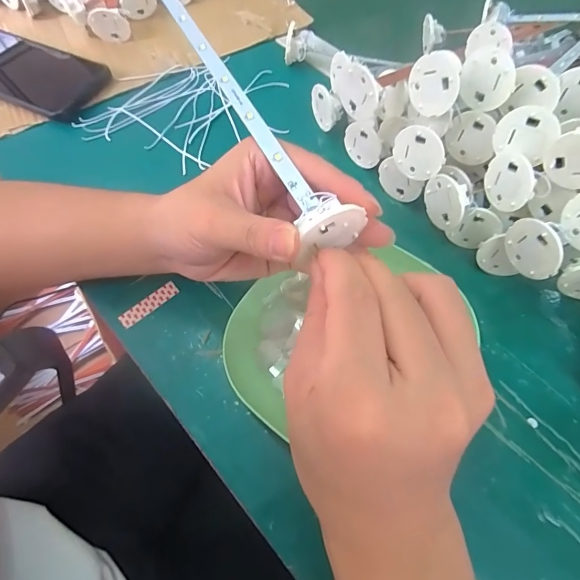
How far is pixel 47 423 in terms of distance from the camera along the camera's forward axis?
467mm

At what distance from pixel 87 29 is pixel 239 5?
168 mm

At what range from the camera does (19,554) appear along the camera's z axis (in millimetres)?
363

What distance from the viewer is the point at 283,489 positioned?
0.240 meters

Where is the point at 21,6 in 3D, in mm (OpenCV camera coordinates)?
(-316, -336, 478)

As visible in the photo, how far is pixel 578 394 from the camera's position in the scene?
25.0cm

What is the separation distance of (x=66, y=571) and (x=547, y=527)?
1.220 feet

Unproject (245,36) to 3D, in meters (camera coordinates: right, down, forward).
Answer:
(-0.048, -0.281, 0.433)

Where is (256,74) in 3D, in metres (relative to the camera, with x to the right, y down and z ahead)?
(-0.034, -0.223, 0.406)

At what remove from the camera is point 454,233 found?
294mm

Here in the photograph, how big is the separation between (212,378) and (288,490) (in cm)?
8.4

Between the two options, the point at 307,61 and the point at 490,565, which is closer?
the point at 490,565

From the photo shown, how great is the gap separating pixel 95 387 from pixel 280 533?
0.345m

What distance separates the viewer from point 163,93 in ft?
1.312

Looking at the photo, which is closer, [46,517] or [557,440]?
[557,440]

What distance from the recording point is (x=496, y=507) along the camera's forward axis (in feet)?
0.757

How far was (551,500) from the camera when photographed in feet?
0.749

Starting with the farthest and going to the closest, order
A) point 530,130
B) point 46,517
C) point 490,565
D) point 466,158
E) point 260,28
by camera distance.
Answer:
point 260,28 → point 46,517 → point 466,158 → point 530,130 → point 490,565

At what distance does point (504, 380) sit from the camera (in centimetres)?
25.9

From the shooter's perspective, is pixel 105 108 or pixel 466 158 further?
pixel 105 108

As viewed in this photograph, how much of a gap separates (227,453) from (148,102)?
33.3 centimetres

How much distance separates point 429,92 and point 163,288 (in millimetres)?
234

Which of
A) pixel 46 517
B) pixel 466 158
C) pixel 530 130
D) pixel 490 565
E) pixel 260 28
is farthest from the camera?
pixel 260 28
